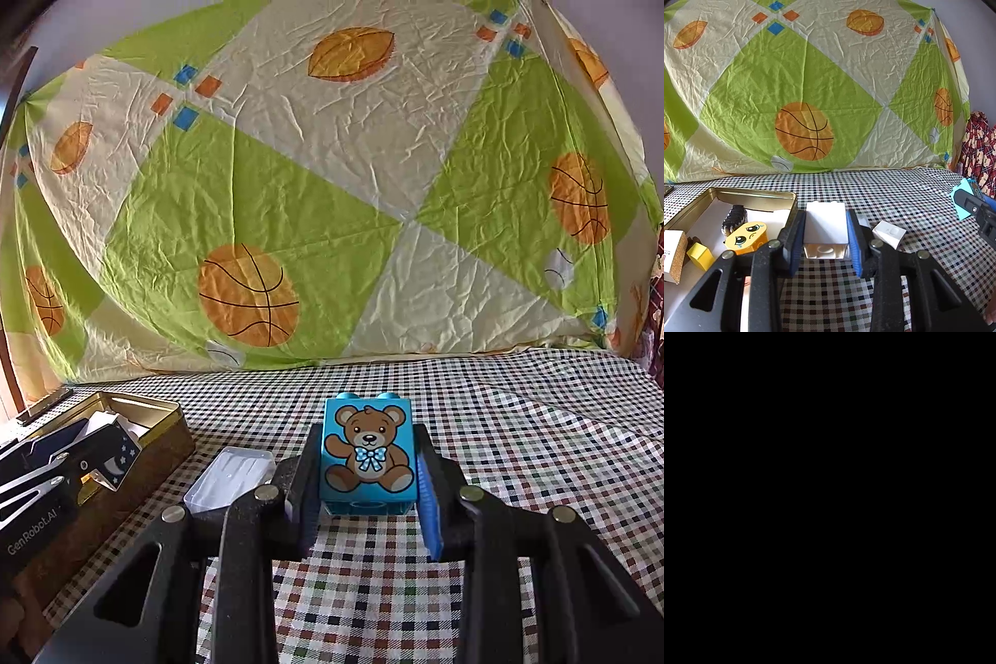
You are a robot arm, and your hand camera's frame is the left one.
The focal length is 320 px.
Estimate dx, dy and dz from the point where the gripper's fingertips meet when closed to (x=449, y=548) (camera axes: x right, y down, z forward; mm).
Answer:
(12, 6, -69)

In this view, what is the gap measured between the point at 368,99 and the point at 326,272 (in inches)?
10.75

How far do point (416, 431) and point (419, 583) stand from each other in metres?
0.119

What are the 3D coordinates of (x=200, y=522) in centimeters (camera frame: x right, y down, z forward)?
(-3.6, 4.9, 6.6)

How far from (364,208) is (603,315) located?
43.7cm

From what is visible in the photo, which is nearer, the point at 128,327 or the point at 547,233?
the point at 547,233

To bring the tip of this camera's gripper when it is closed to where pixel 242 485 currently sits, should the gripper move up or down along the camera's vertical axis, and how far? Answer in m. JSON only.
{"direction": "down", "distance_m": 0.074}

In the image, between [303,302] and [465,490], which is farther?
[303,302]

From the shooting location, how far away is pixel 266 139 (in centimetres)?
38.8

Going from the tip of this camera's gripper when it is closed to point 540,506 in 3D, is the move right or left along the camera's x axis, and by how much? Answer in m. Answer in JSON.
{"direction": "right", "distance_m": 0.137}

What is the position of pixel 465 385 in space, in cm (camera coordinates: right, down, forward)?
(16.8, 6.7, 36.7)

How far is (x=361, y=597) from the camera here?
0.435ft

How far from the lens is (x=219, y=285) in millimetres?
446

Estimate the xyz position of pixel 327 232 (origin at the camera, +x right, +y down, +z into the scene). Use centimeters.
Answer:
(-0.8, -13.7, 41.8)

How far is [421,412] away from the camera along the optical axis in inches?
13.01

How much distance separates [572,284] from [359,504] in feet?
1.657

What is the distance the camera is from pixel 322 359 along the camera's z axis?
1.566ft

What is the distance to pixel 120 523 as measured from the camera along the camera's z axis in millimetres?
189

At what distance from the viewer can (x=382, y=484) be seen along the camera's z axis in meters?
0.089

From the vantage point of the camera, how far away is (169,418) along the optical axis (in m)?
0.276

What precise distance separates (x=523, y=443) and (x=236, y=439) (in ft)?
0.977

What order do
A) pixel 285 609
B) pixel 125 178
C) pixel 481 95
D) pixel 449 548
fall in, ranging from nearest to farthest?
pixel 449 548 → pixel 285 609 → pixel 481 95 → pixel 125 178

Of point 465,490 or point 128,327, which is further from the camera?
point 128,327

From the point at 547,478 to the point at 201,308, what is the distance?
0.487m

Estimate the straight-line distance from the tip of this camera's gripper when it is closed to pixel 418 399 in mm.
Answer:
250

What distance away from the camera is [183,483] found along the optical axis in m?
0.248

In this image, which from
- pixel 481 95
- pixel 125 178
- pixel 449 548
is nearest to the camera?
pixel 449 548
